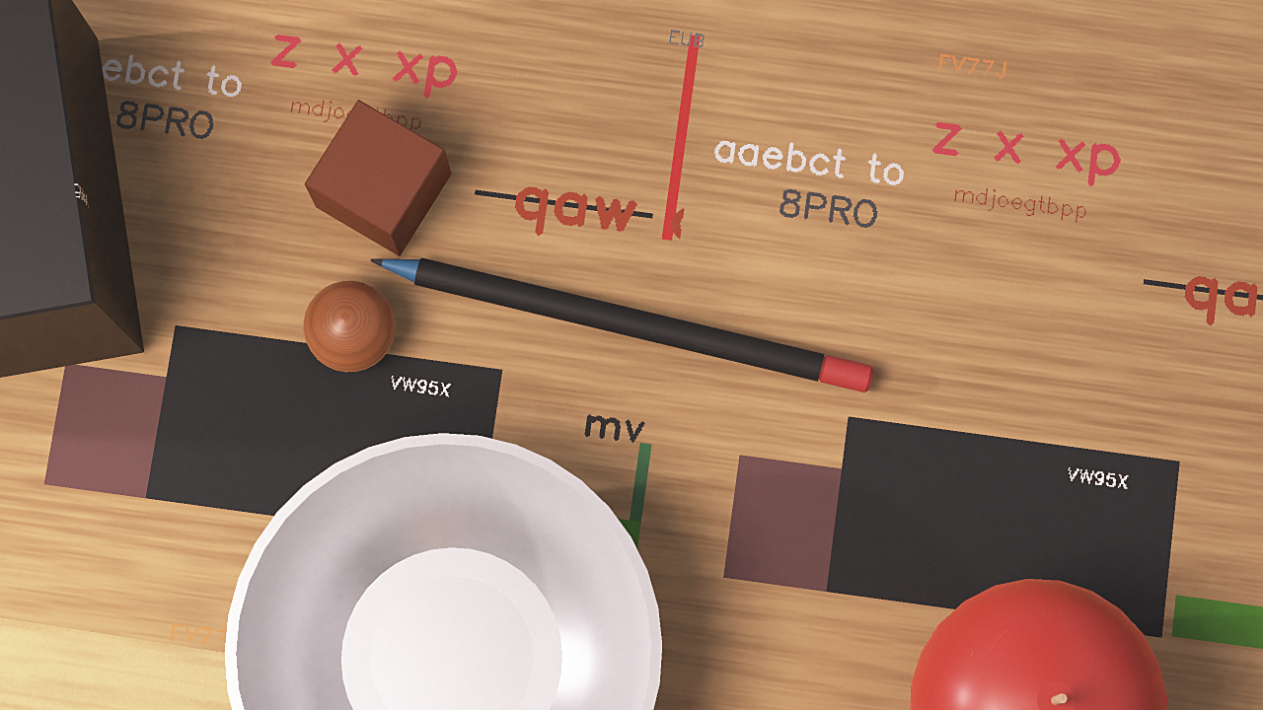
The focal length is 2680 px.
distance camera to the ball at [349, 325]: 748 mm
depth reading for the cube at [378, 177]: 753 mm
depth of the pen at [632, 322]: 766 mm
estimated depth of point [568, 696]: 748 mm
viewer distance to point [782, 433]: 769 mm
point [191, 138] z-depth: 785 mm
